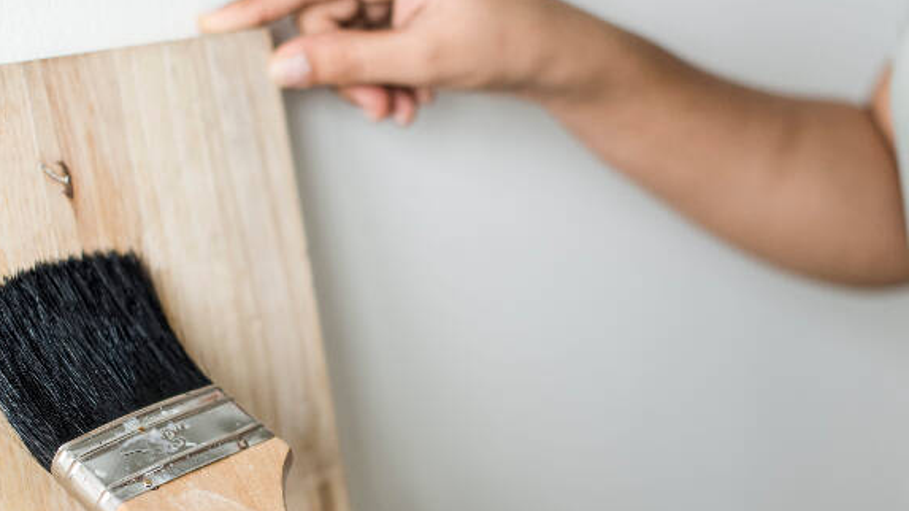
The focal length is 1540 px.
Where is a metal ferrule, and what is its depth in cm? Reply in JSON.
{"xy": [154, 448], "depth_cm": 53.4}
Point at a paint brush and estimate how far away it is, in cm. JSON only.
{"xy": [132, 414], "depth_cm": 54.2}
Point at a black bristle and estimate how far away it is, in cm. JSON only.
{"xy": [78, 348], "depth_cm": 55.6}
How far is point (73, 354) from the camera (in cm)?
55.4
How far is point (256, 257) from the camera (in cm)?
62.3
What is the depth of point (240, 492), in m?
0.53
